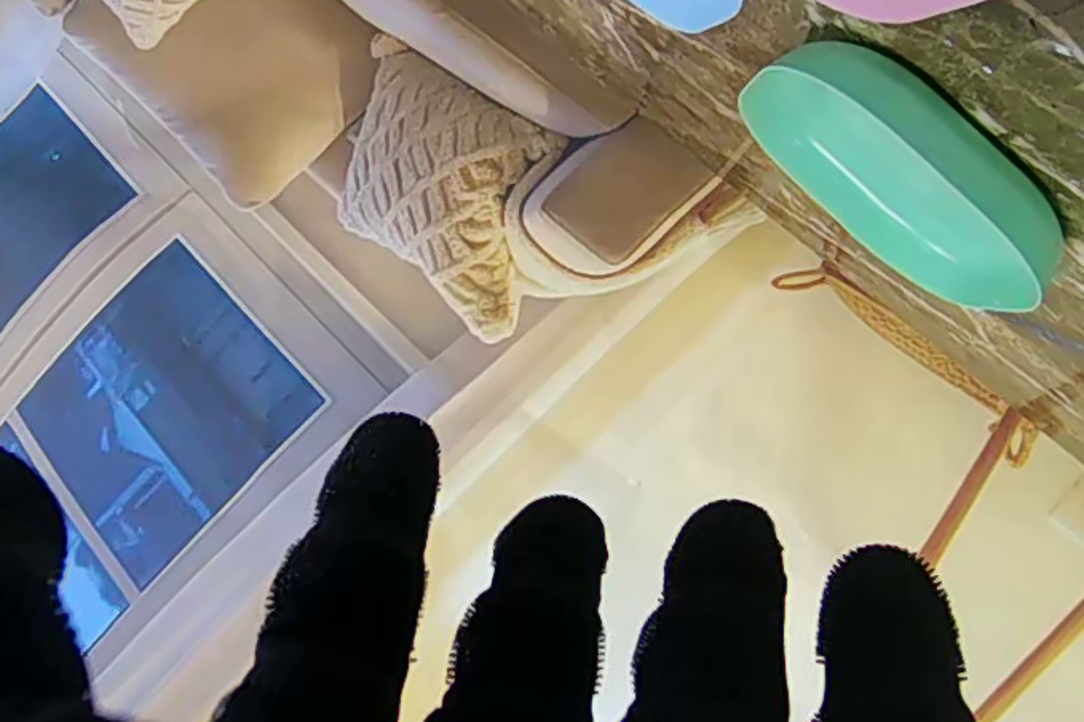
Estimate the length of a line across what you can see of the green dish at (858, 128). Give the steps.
Actual span ≈ 12.2 cm
Edges: (780, 59), (1042, 299)
Span in pixels = √((1042 − 780)² + (299 − 59)²) = 355 px
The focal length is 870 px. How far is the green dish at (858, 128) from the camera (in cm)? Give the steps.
Distance = focal length × actual span / span in pixels = 870 × 12.2 / 355 = 29.9 cm
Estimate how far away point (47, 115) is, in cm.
85.6
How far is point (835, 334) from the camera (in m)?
0.562
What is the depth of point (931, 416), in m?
0.533
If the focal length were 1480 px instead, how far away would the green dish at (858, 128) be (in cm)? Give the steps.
Distance = focal length × actual span / span in pixels = 1480 × 12.2 / 355 = 50.9 cm
